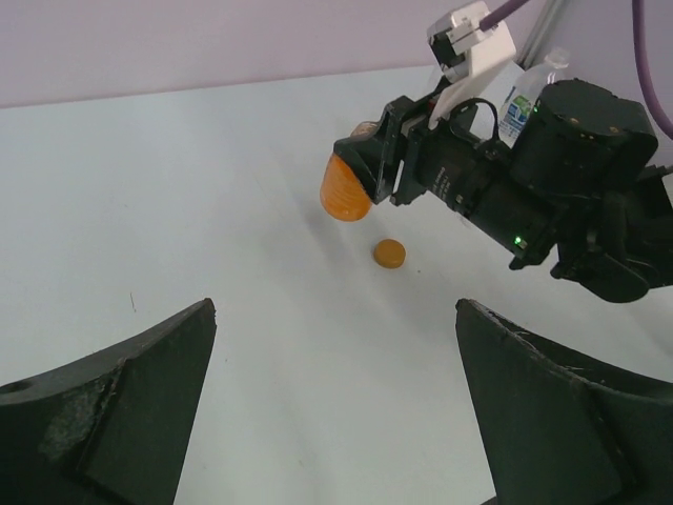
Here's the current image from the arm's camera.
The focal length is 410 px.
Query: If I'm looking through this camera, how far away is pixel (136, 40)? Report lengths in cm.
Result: From the look of it, pixel (136, 40) is 60.3cm from the camera.
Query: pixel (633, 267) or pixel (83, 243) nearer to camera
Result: Measured from the camera, the closer of pixel (633, 267) and pixel (83, 243) is pixel (633, 267).
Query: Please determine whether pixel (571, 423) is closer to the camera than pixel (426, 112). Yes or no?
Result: Yes
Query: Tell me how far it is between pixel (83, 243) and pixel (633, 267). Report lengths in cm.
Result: The distance separating pixel (83, 243) and pixel (633, 267) is roughly 54.6cm.
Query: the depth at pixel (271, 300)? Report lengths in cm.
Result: Seen from the camera, pixel (271, 300) lies at a depth of 47.5cm.
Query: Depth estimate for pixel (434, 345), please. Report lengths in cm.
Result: Seen from the camera, pixel (434, 345) lies at a depth of 47.0cm.
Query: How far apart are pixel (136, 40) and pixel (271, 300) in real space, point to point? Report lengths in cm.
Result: In the real scene, pixel (136, 40) and pixel (271, 300) are separated by 45.1cm, point to point.
